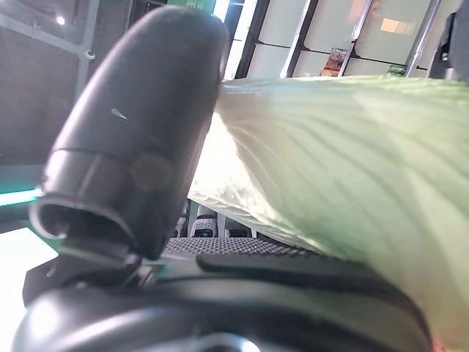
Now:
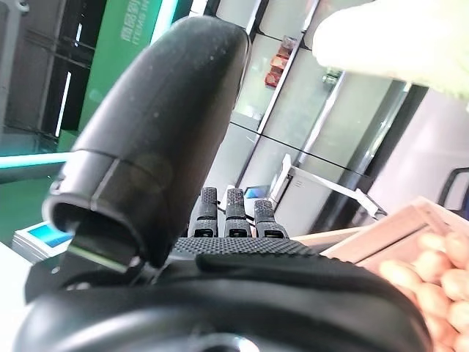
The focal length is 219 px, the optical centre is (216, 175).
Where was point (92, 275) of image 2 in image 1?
on the gripper
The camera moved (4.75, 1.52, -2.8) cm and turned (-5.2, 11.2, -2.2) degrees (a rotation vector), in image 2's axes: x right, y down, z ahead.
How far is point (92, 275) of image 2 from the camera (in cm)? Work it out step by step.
Match in image 1: it moves with the camera, so can't triangulate
Estimated depth: about 4.5 cm
